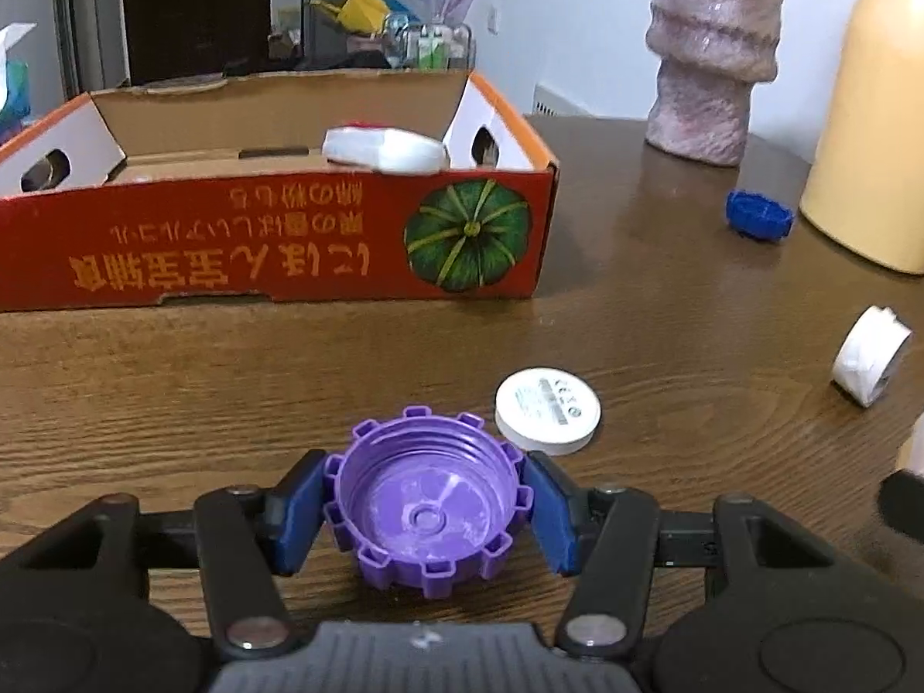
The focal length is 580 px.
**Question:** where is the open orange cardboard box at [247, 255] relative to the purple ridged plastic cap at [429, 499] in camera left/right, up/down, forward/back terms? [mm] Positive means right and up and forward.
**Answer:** -84, 77, 112

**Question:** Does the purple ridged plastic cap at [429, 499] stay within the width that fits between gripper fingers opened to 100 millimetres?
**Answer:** Yes.

